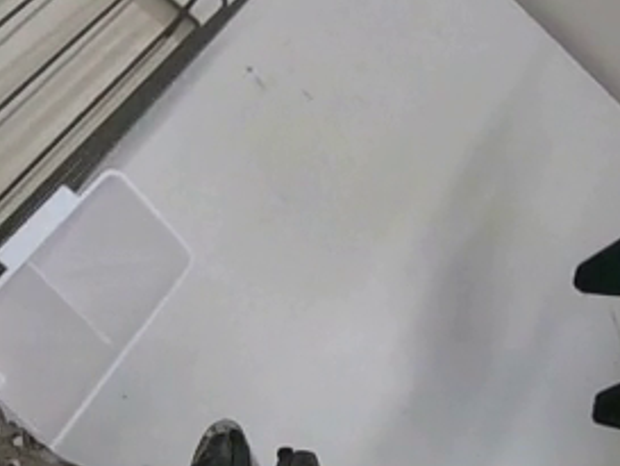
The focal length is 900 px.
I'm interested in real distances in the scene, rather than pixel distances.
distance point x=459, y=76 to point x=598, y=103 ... 16.3 cm
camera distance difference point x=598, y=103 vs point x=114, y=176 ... 47.1 cm
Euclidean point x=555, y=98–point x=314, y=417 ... 40.4 cm
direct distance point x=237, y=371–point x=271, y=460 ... 5.5 cm
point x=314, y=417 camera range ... 52.0 cm
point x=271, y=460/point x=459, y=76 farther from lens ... point x=459, y=76
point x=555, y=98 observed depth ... 78.8 cm
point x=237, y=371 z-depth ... 50.8 cm
